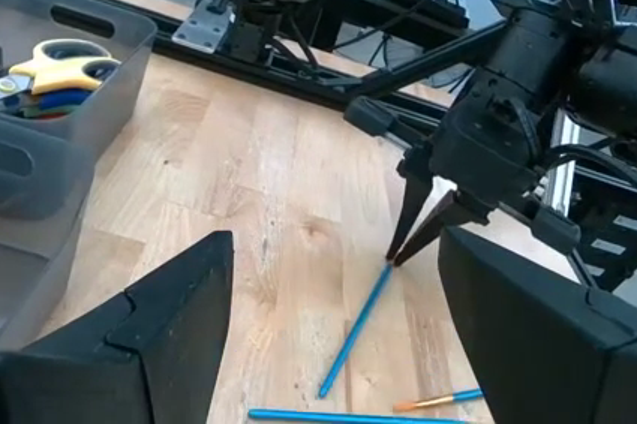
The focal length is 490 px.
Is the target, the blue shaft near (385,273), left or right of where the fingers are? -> Right
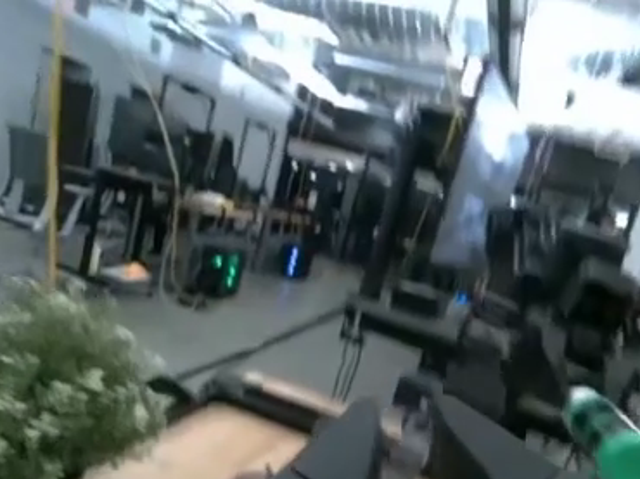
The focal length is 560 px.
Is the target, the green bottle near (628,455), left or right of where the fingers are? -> Right
